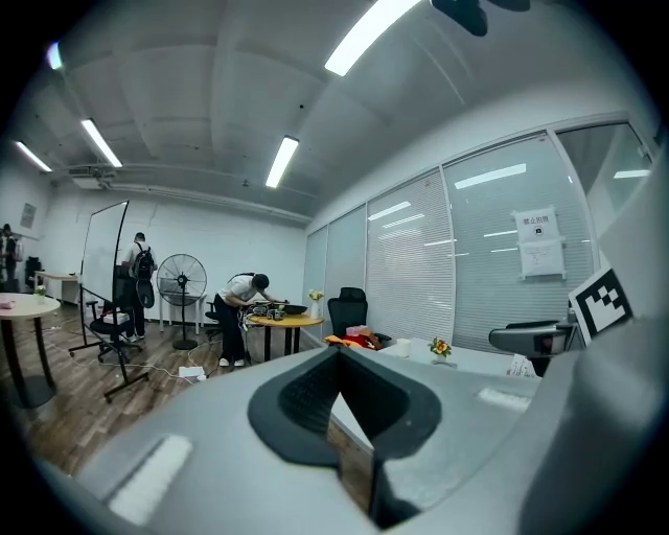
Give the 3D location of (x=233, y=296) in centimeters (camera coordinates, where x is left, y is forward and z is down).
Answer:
(122.9, 164.7, 31.5)

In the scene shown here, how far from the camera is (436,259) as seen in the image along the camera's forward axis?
127.7cm

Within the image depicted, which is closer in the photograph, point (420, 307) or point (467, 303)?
point (467, 303)

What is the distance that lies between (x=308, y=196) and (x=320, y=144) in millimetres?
1480

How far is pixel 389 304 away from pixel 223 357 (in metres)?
2.16

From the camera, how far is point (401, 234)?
1.61 m

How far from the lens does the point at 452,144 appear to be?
1.10 meters

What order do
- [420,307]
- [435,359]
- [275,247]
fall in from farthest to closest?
[275,247] → [420,307] → [435,359]

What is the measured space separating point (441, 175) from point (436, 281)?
1025 mm

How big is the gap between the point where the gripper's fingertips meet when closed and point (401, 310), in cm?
159.0

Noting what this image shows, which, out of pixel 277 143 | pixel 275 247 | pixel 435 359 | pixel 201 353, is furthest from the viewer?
pixel 275 247

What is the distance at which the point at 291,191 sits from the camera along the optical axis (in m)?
3.49

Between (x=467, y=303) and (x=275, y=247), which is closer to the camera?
(x=467, y=303)

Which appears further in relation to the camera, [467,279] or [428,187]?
[428,187]

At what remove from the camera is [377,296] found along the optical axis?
181.1 centimetres

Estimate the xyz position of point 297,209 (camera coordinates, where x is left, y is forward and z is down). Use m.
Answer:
(1.076, 3.947, -1.590)

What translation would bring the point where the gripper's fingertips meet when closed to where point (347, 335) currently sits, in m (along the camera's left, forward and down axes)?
(-0.096, 1.550, 0.680)

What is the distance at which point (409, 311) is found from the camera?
4.744 feet

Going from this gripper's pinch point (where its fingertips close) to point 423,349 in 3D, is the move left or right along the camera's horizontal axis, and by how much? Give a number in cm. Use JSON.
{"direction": "right", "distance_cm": 56.2}

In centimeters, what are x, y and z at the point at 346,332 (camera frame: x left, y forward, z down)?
(-9.3, 168.6, 70.7)

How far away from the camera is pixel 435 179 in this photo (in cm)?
130.1

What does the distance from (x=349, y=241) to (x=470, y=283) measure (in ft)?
5.56

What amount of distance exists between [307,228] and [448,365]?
380.2 centimetres

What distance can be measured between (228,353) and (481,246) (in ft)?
9.33

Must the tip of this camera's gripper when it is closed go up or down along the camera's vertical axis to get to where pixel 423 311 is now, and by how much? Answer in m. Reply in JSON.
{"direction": "down", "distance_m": 0.337}

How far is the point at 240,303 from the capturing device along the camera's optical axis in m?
1.66

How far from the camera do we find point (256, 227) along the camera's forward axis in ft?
10.99
